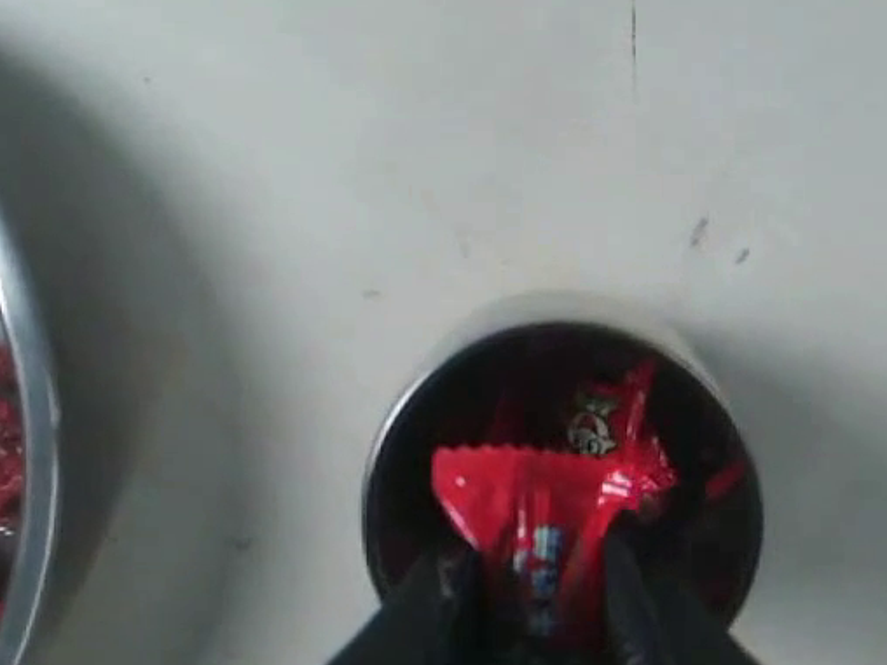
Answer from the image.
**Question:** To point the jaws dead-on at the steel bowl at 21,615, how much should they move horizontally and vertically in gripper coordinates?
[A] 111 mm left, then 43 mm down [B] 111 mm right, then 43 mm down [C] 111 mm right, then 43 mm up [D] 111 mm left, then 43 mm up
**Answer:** A

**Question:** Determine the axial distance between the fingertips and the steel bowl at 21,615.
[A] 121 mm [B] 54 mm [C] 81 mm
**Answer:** B

